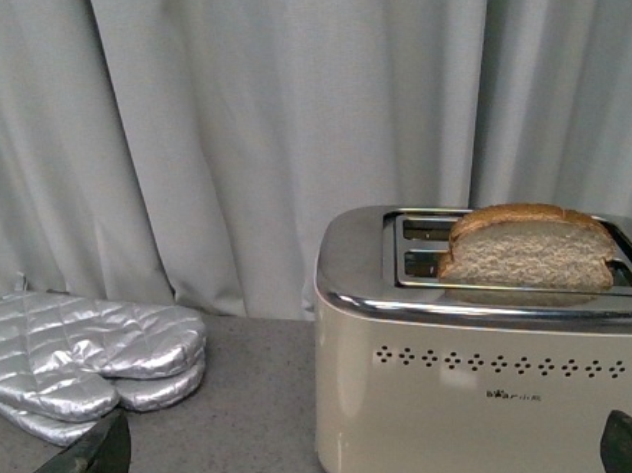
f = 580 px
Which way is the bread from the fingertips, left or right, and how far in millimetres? 114 millimeters right
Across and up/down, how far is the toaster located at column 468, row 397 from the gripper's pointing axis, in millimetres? 89 millimeters right / 157 millimeters down
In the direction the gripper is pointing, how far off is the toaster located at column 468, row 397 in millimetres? 194 millimeters
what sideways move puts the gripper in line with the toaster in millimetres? 89 millimeters right
